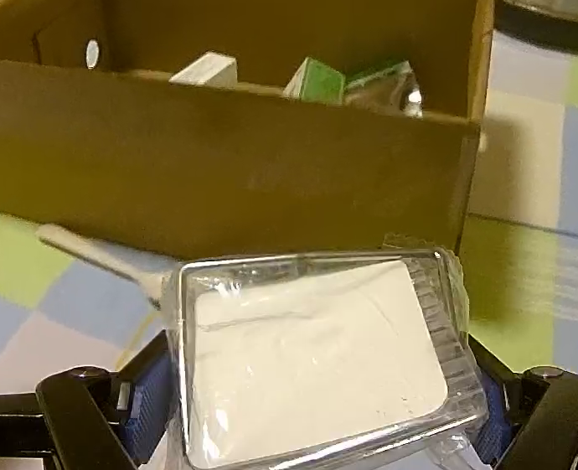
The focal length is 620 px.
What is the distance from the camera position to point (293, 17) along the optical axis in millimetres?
475

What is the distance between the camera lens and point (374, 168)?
291 millimetres

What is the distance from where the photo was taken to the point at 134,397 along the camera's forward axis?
0.100 m

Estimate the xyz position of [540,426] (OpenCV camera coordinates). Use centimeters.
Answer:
(3.4, 2.6, 7.8)

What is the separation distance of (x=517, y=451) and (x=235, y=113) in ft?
0.796

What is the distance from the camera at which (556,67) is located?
55.7 centimetres

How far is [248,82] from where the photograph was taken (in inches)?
20.88

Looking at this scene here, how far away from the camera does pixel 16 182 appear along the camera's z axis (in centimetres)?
38.7

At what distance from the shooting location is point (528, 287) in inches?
14.19

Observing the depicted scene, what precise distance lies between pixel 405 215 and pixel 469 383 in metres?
0.201

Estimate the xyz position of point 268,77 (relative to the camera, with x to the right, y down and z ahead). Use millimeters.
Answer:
(-18, -133, 523)

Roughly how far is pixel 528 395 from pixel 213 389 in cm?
5.8

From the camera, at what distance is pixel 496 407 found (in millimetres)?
101

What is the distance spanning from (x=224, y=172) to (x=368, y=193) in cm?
7.5

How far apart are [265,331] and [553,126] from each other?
1.433ft

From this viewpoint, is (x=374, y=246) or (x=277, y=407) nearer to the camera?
(x=277, y=407)

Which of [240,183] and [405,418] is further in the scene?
[240,183]

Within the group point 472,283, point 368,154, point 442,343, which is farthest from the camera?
point 472,283

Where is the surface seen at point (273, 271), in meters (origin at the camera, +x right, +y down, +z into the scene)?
(-0.003, 0.008, 0.138)

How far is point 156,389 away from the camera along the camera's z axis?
0.110 metres

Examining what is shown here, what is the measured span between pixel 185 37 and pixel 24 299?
10.74 inches

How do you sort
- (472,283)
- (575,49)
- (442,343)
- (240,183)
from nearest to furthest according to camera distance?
(442,343) → (240,183) → (472,283) → (575,49)

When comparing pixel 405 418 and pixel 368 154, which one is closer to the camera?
pixel 405 418
